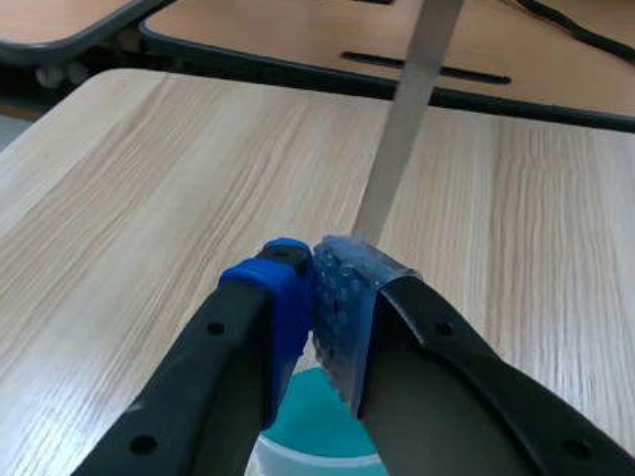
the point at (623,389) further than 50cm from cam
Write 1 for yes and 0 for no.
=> 0
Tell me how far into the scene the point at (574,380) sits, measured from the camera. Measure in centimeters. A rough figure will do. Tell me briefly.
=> The camera is separated from the point at (574,380) by 34cm.
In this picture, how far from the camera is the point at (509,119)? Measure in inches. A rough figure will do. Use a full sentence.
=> Looking through the camera, the point at (509,119) is about 22in away.
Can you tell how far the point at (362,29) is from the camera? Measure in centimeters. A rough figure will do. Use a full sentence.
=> Along the camera's viewing axis, the point at (362,29) is 71cm out.
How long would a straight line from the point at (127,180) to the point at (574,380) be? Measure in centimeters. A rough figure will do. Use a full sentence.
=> The vector from the point at (127,180) to the point at (574,380) has a length of 34cm.
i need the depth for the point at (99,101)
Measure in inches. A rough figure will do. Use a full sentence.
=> In this image, the depth of the point at (99,101) is roughly 22in.
